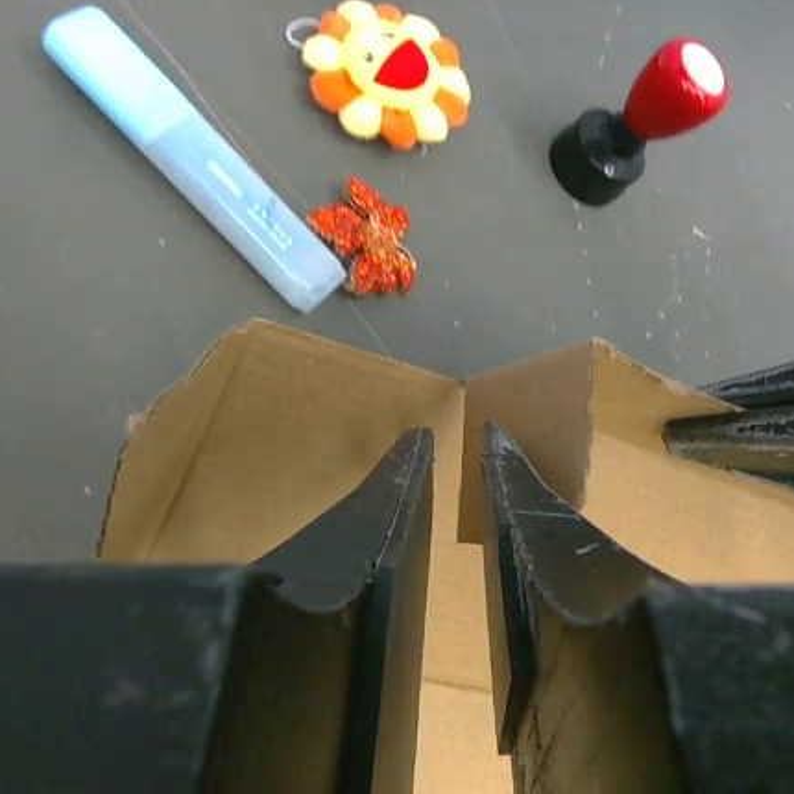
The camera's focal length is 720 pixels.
### Suppose the flower toy at (388, 74) is rotated so it points at the light blue marker at (84, 41). Does it then point left or right in the camera's view?
Left

### If a reach ended at the light blue marker at (84, 41) instead of the flower toy at (388, 74), which way must the arm go to fix it, right or left?
Right

